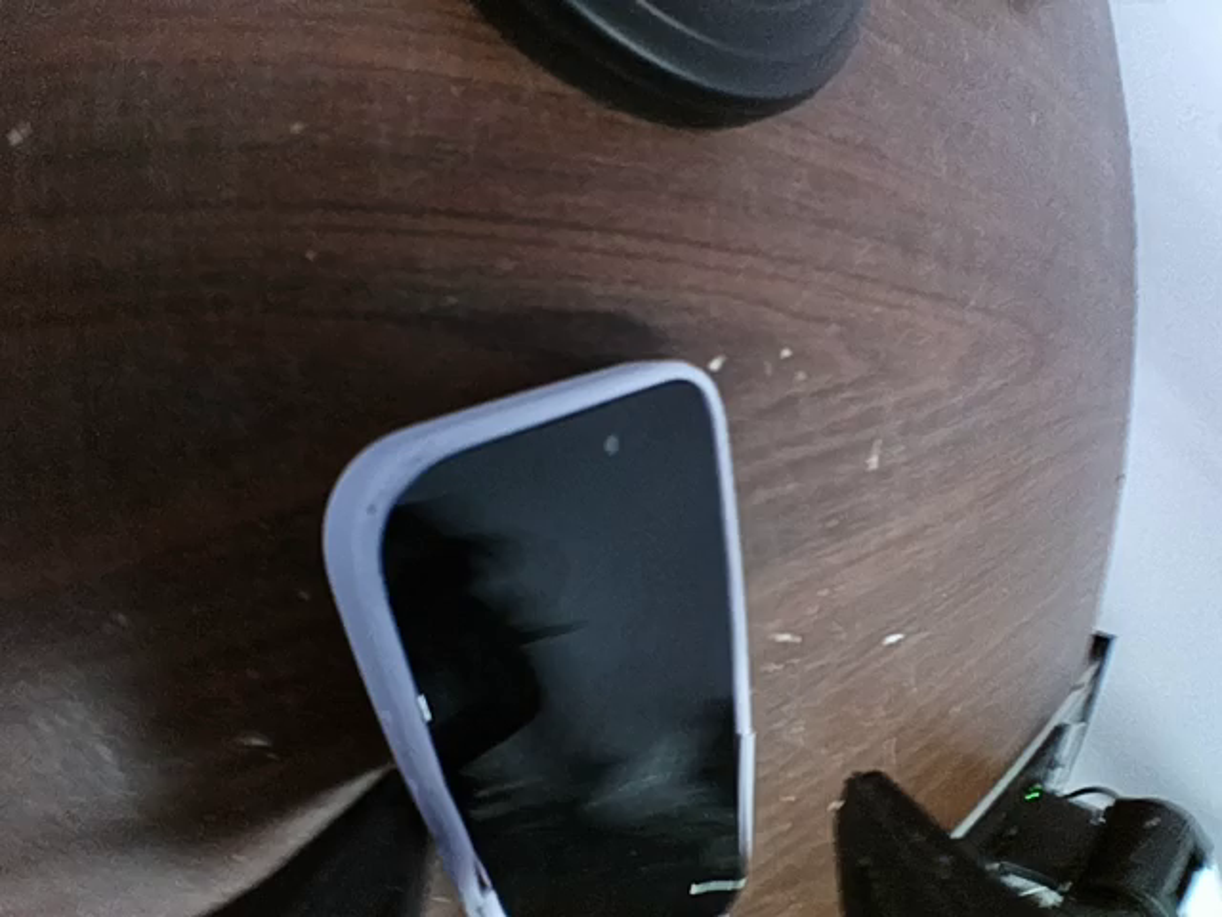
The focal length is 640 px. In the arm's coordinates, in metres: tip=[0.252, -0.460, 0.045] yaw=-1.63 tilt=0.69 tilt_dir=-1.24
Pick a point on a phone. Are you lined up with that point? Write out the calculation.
Phone: at (537, 558)
Where the gripper would land, going straight down: (579, 766)
Error right in the image ≈ -0.006 m
Error up in the image ≈ 0.041 m
Image right, in the arm's axes = (cos(yaw), sin(yaw)) = (cos(-1.63), sin(-1.63)) = (-0.059, -0.998)
Image up, in the arm's axes = (-sin(yaw), cos(yaw)) = (0.998, -0.059)
Move = error right × image right + error up × image up = -0.006 × (-0.059, -0.998) + 0.041 × (0.998, -0.059) = (0.041, 0.004) m
Target = tip + move = (0.252, -0.460) + (0.041, 0.004) = (0.293, -0.456) m
Distance to move = √(0.041² + 0.004²) = 0.041 m
Lined up (within 0.02 m)? 0.041 ≥ 0.02, so no
